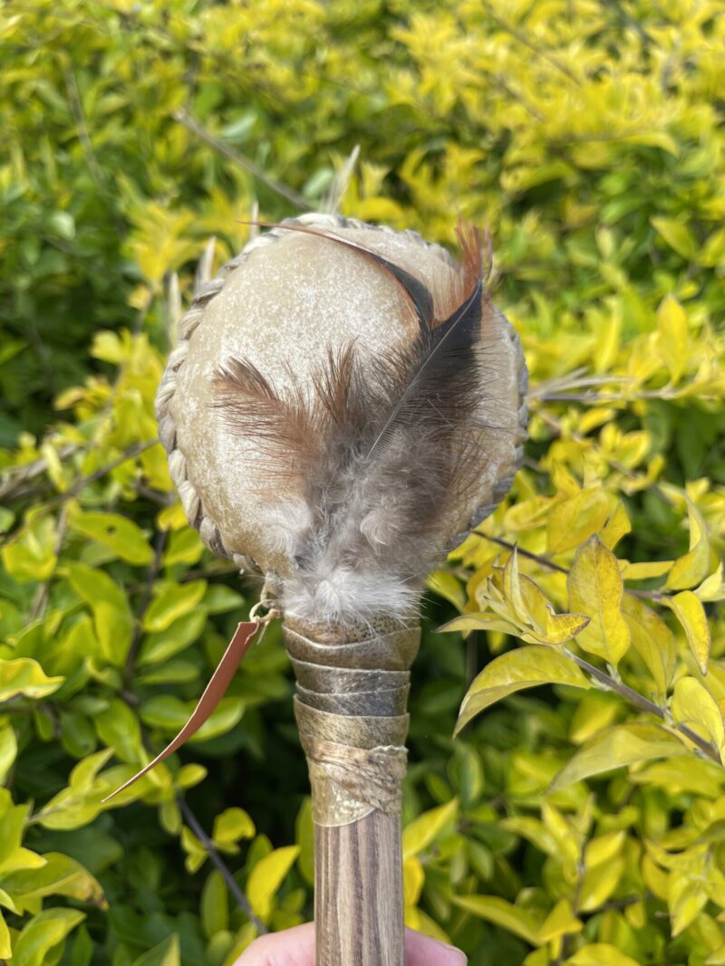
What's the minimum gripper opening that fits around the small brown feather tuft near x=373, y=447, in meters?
0.076 m
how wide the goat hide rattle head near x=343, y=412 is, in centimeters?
10.0 cm
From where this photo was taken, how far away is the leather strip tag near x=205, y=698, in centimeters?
32.9 cm
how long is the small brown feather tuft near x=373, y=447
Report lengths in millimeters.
114 mm
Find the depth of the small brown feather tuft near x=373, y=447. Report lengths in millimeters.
306 mm
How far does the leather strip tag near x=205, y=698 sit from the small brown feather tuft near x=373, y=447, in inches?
3.5 in
